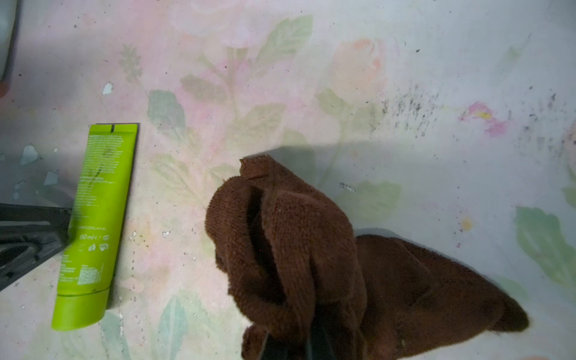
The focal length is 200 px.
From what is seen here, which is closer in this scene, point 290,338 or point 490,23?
point 290,338

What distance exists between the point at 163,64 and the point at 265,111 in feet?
0.356

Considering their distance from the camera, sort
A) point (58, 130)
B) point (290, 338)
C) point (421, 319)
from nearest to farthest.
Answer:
point (290, 338) → point (421, 319) → point (58, 130)

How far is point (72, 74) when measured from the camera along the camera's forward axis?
19.9cm

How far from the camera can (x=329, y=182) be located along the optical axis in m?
0.153

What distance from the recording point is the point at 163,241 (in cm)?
17.0

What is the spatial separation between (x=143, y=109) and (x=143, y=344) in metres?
0.187

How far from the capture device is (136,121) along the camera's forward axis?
0.183 m

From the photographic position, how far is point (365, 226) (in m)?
0.147

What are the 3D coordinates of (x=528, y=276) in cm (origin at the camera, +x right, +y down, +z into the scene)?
(15.5, 5.5, 13.0)

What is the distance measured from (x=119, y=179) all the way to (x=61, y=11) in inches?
7.46

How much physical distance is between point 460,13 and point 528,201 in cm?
13.3

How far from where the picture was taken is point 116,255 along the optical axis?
0.173m

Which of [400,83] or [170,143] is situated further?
[170,143]

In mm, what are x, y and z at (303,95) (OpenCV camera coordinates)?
(12, -67, 162)

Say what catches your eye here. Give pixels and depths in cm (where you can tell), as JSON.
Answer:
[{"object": "brown cloth", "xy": [295, 243]}, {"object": "toothpaste tube", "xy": [100, 202], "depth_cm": 16.3}, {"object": "tabletop", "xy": [405, 77], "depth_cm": 15.1}]

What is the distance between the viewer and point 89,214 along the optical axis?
0.160 meters

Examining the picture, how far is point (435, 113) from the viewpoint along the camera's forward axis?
0.146m
